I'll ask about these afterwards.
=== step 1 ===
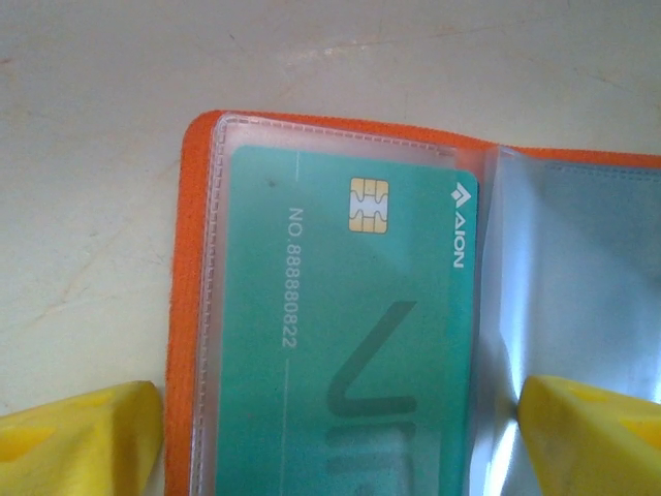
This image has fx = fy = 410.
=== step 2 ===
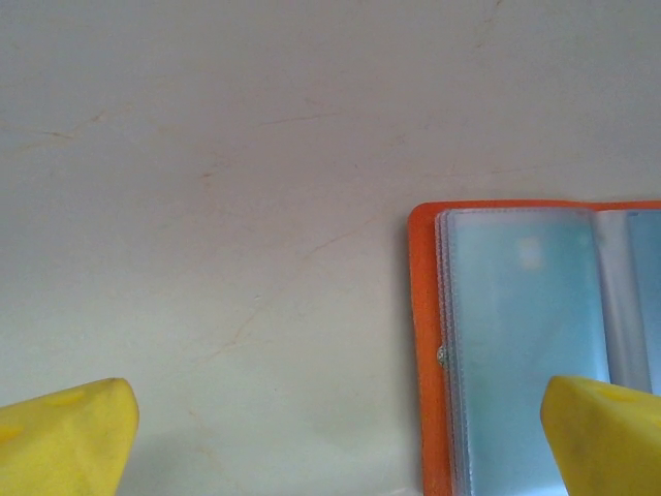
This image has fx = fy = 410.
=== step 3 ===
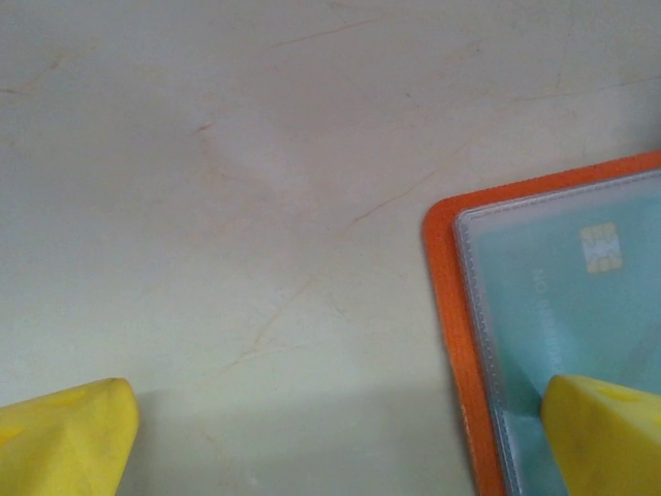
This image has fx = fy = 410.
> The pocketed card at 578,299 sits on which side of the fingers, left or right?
Right.
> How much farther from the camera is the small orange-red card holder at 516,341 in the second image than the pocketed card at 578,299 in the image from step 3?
36 millimetres.
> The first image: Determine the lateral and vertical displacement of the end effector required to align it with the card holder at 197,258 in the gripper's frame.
29 millimetres to the left / 35 millimetres up.
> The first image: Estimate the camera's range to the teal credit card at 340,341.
83 millimetres.
